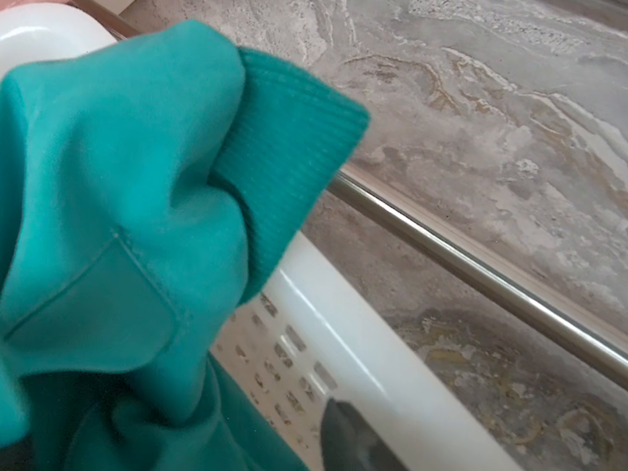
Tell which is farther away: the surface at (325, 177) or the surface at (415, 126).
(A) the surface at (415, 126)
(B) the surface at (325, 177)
A
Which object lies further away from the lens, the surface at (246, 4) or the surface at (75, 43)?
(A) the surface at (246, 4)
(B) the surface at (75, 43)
A
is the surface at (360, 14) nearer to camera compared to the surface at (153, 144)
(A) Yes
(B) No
B
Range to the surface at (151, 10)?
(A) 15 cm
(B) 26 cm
B
